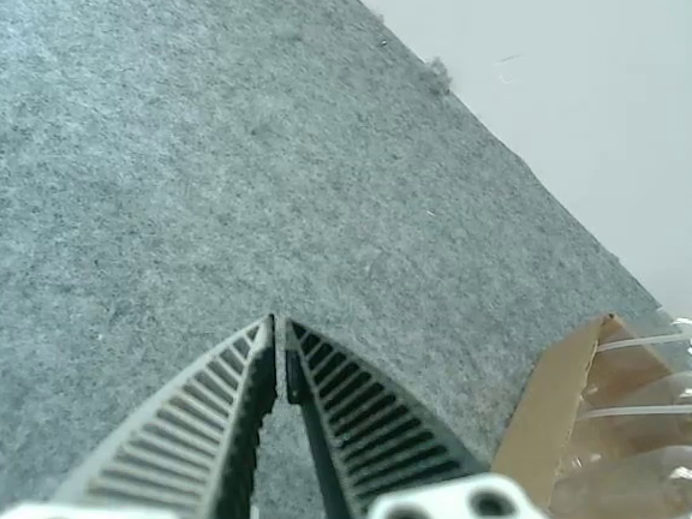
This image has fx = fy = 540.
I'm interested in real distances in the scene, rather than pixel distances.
[request] Now find how far pixel (515, 41) is from pixel (87, 57). Round it.
[reply] 0.34 meters.
[request] Please report the distance between the lens and pixel (515, 41). Round it.
[reply] 0.47 meters.
[request] Compared with pixel (329, 51), is pixel (188, 103) closer to the camera?
[reply] Yes.
[request] Let me know the depth of pixel (87, 57). Round it.
[reply] 0.30 meters.
[request] What's the z-distance of pixel (254, 113) from the camera? Round it.
[reply] 0.34 meters.
